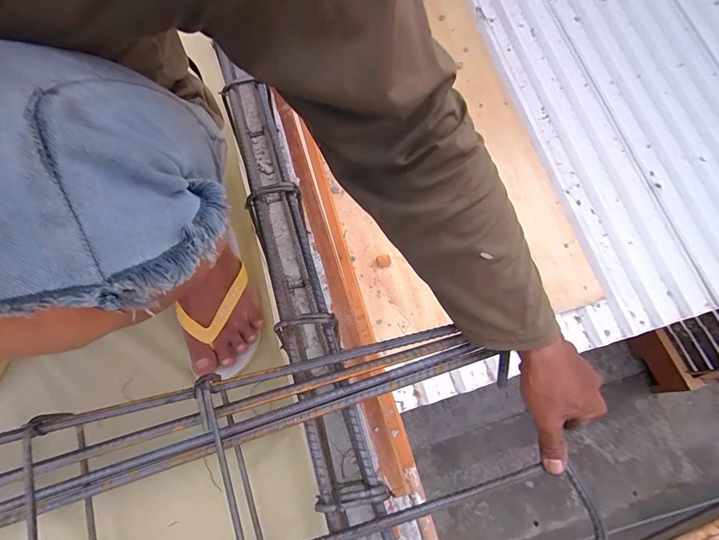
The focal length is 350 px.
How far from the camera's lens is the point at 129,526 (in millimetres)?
425

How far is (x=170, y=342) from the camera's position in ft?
1.620

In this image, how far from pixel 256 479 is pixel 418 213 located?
0.385m

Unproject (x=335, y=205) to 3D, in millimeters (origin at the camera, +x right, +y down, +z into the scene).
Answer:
(-119, -315, 1723)

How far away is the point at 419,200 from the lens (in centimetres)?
30.7

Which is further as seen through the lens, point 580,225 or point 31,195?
point 580,225

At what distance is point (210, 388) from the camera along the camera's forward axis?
370 millimetres

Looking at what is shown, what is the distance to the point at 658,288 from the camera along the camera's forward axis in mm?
1859

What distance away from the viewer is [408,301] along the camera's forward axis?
1.597 metres

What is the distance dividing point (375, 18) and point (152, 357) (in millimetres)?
484

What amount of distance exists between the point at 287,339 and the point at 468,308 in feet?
0.689

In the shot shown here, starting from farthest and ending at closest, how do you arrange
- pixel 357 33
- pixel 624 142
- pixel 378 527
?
pixel 624 142
pixel 378 527
pixel 357 33

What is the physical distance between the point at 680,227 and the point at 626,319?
807mm

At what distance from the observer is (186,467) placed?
445mm

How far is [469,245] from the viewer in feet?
1.018

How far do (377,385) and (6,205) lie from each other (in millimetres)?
338

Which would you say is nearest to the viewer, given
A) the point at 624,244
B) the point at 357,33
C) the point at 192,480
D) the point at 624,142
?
the point at 357,33

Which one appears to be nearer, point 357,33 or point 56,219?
point 56,219

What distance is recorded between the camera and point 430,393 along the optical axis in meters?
1.520

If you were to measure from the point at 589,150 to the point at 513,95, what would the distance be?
0.567 m

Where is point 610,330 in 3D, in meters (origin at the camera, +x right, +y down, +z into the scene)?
(1.231, 0.294, 1.728)

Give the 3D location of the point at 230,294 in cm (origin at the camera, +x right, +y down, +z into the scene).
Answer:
(-17.4, 3.3, 47.6)

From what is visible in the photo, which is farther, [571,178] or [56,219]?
[571,178]
